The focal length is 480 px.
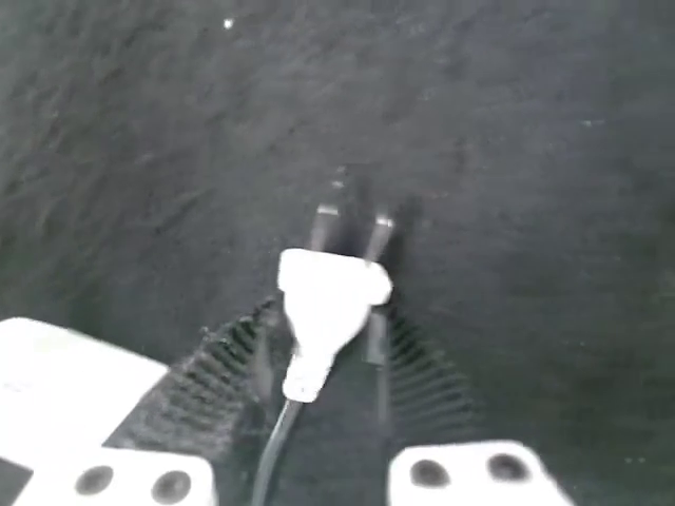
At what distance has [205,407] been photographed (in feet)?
0.29

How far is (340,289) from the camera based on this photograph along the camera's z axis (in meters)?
0.11

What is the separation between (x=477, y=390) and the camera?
11.8cm

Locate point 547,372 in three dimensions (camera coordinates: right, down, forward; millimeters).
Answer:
(52, 30, 115)

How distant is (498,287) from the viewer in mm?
113

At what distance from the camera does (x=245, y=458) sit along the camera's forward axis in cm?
9.0

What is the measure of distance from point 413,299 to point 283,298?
3.2cm

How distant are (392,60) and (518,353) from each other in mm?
75

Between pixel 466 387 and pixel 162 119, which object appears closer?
pixel 466 387

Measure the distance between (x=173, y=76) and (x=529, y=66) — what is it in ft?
0.27

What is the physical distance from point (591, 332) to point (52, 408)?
0.444 ft

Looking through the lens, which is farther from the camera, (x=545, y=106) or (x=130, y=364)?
(x=130, y=364)

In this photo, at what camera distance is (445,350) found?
11.7 cm

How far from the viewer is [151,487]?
0.07 metres

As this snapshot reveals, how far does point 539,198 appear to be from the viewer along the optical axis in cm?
10.9

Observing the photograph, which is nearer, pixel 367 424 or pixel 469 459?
pixel 469 459

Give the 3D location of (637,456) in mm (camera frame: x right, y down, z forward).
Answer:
(74, 51, 115)

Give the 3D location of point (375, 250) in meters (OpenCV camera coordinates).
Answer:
(0.011, 0.001, 0.115)

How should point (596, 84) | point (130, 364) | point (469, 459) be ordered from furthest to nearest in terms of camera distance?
point (130, 364) > point (596, 84) > point (469, 459)

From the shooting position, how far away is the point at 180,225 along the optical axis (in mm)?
121

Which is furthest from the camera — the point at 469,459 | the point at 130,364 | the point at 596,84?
the point at 130,364

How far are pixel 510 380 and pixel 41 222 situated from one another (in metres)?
0.13

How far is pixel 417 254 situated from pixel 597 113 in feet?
0.16
